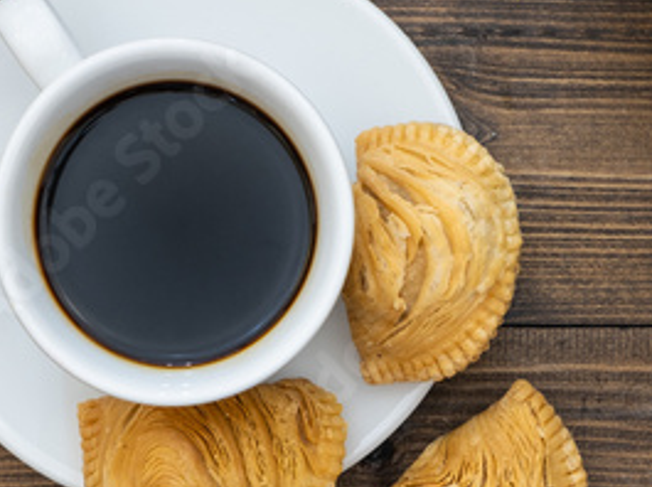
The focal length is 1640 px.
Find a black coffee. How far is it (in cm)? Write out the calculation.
Location: (175, 225)
Edges: (170, 365), (180, 84)
Span in pixels = √((180 - 170)² + (365 - 84)²) = 281 px
Physical span ≈ 7.5 cm
Distance = focal length × physical span / span in pixels = 1640 × 7.5 / 281 = 43.8 cm
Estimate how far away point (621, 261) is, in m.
0.501
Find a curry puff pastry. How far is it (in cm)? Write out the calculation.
Location: (212, 471)
Edges: (87, 485), (345, 448)
Span in pixels = √((345 - 87)² + (485 - 448)²) = 261 px
Physical span ≈ 7.2 cm
Distance = focal length × physical span / span in pixels = 1640 × 7.2 / 261 = 45.2 cm
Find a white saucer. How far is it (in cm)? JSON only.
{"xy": [97, 20], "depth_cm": 44.4}
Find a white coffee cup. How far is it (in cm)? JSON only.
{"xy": [75, 102], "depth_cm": 41.4}
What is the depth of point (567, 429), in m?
0.499
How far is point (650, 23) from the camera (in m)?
0.500
